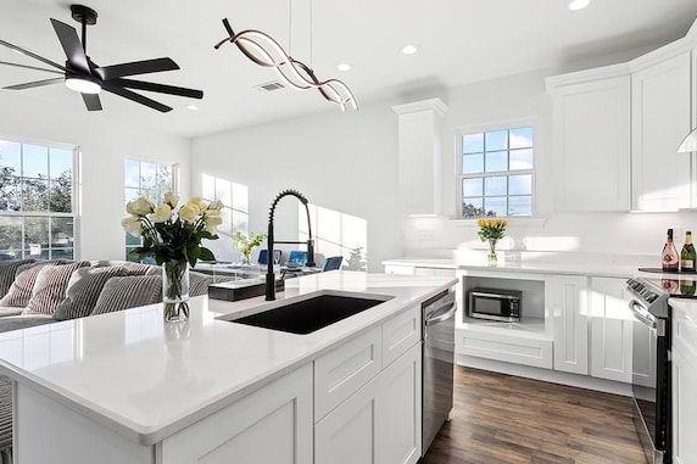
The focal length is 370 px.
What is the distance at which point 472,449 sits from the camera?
209 cm

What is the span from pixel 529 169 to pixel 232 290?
3300 mm

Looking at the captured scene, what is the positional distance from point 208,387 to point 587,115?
359cm

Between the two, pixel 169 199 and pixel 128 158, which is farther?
pixel 128 158

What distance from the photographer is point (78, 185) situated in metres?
4.94

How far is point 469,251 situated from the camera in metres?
3.96

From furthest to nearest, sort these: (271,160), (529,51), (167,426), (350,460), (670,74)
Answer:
(271,160) > (529,51) > (670,74) > (350,460) > (167,426)

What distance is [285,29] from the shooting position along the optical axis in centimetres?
288

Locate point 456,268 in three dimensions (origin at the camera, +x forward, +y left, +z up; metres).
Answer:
(3.38, -0.99, -0.33)

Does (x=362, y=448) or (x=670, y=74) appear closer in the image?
(x=362, y=448)

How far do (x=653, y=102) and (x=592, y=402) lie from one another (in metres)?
2.31

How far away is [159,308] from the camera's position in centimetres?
153

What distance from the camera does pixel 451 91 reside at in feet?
13.4

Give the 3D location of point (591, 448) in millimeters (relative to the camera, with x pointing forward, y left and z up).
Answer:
(2121, -1382, -1234)

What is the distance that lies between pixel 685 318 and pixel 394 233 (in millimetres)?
3028

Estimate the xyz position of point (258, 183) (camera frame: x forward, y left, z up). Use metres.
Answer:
(5.66, 1.39, 0.76)

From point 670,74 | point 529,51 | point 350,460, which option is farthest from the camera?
point 529,51

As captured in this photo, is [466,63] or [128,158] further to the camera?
[128,158]

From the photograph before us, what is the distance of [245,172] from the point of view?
19.0 feet

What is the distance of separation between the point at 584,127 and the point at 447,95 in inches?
57.5

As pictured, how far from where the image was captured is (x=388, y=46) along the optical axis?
3.20 m

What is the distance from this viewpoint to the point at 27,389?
0.96 metres

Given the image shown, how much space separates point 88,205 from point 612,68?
241 inches
